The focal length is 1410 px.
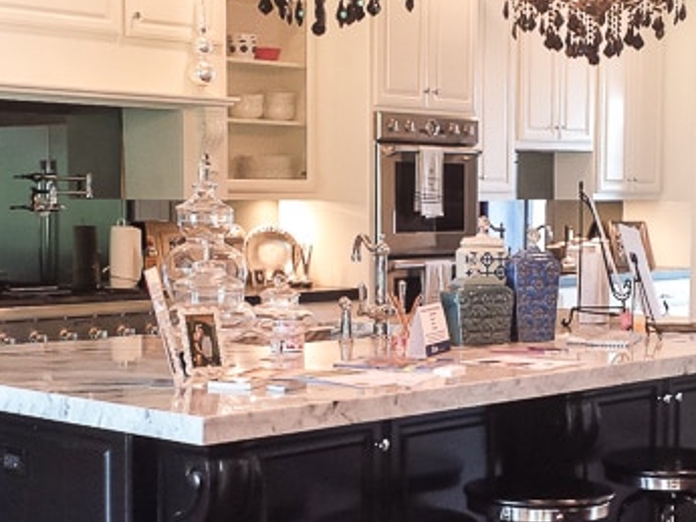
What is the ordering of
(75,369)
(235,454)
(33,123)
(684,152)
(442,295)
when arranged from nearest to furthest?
(235,454)
(75,369)
(442,295)
(33,123)
(684,152)

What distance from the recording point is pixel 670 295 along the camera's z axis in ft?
26.3

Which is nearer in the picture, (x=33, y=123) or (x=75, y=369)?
(x=75, y=369)

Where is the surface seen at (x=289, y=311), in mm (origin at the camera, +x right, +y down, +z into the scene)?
(-156, 135, 3773)

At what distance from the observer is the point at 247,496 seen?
9.54 ft

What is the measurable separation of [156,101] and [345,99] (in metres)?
1.16

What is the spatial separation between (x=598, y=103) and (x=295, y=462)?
509cm

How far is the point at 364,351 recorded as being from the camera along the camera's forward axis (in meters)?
3.84

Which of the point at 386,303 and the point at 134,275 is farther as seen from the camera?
the point at 134,275

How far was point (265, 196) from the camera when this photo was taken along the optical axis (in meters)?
6.59

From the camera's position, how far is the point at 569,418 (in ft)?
12.6

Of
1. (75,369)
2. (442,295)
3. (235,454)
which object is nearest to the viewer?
(235,454)

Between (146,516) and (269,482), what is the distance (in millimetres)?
330

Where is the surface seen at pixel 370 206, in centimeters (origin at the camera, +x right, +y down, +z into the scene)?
(11, -26, 666)

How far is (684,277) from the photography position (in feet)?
26.4

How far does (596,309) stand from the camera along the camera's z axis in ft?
15.0

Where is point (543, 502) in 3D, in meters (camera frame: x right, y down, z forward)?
(0.47, 0.58, 3.35)

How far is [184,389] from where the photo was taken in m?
3.05

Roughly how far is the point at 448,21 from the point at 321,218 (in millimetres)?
1179

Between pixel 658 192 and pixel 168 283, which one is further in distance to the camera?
pixel 658 192

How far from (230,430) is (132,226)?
3.60m

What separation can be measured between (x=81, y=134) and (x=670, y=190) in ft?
11.5

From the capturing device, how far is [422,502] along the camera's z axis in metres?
3.56
